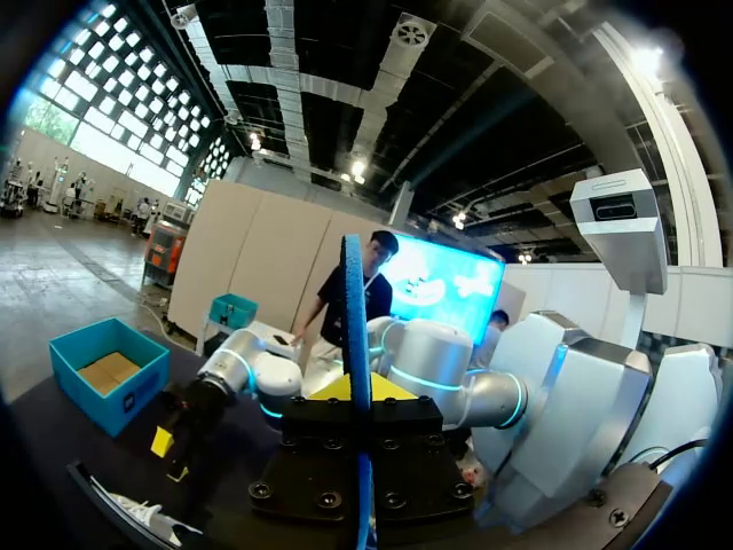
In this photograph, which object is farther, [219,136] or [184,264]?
[219,136]

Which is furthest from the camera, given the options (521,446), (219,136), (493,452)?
(219,136)

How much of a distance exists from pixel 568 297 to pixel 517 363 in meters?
2.476

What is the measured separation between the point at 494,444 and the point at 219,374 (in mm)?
586

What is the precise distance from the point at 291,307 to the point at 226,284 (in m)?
0.741

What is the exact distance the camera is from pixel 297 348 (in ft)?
5.553

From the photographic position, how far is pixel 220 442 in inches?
19.25

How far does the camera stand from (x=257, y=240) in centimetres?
216.6

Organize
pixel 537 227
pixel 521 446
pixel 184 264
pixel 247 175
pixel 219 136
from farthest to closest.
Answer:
1. pixel 247 175
2. pixel 219 136
3. pixel 537 227
4. pixel 184 264
5. pixel 521 446

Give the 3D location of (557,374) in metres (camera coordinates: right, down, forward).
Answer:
(0.316, 0.153, 0.282)

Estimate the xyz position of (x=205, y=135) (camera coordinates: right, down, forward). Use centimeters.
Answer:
(-456.5, -416.0, 490.5)

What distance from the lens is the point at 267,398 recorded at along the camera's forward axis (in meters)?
0.410

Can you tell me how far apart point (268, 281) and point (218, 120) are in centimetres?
652.2

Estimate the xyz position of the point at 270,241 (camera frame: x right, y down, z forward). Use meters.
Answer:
(-0.893, -0.376, 2.170)

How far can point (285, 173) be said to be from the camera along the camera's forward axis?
6849 millimetres

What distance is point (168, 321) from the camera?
2.282 m

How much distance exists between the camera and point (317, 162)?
6195mm

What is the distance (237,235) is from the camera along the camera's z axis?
7.087 ft

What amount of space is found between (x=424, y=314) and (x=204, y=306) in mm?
2170

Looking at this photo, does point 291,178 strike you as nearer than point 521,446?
No

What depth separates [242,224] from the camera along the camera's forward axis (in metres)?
2.164

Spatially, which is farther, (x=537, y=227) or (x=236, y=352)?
(x=537, y=227)

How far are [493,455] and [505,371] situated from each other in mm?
202
